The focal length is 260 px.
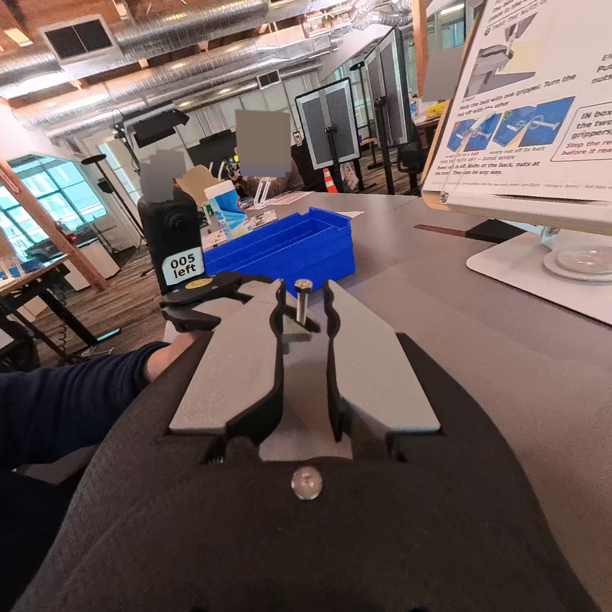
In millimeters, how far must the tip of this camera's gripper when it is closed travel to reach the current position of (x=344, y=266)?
332

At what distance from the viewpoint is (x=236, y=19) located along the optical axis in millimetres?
3507

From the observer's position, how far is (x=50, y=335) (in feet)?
10.88

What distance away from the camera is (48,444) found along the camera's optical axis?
315 mm

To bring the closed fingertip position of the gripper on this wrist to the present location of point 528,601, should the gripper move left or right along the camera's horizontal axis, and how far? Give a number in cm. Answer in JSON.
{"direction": "right", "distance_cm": 3.3}

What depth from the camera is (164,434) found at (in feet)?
0.20

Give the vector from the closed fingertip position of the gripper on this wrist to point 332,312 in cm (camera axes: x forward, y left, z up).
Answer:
(-4.7, -1.1, -1.7)

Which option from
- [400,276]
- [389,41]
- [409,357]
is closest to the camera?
[409,357]

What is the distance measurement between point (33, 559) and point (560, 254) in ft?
2.16

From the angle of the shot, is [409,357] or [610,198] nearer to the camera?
[409,357]

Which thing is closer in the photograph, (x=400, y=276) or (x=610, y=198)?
(x=610, y=198)

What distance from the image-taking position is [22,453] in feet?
0.99

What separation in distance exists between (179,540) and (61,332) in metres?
4.49

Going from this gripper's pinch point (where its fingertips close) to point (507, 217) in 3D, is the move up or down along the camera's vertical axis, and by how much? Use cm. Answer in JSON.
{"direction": "up", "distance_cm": 7.5}

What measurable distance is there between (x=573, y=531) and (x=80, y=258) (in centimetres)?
563.8

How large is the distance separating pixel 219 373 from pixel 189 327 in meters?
0.13

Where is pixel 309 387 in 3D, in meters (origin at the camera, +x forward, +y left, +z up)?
(0.297, -0.003, -0.094)

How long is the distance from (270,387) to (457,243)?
494 millimetres

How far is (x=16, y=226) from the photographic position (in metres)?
4.61

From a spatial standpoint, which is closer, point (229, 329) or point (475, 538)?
point (475, 538)

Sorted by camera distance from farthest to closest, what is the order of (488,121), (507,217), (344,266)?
(344,266)
(488,121)
(507,217)

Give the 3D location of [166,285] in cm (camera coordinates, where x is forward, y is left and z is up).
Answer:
(24.5, 13.3, 2.0)

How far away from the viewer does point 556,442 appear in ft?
0.60

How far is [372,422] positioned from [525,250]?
0.44 metres

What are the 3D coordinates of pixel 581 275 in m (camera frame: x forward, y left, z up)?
(0.291, -0.312, 0.035)

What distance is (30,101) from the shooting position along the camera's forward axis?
13.672ft

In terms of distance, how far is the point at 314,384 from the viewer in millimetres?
298
